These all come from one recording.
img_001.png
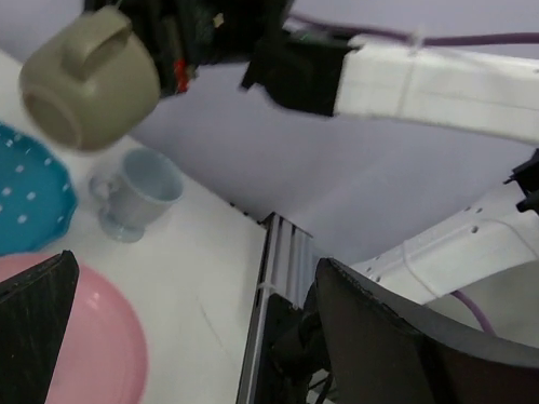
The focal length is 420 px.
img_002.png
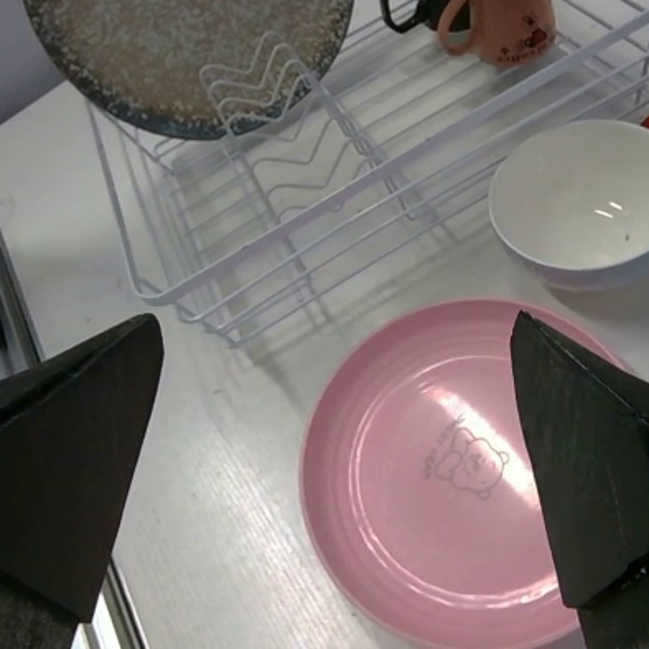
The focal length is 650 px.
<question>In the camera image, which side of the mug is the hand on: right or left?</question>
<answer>left</answer>
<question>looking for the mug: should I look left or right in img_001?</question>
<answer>left</answer>
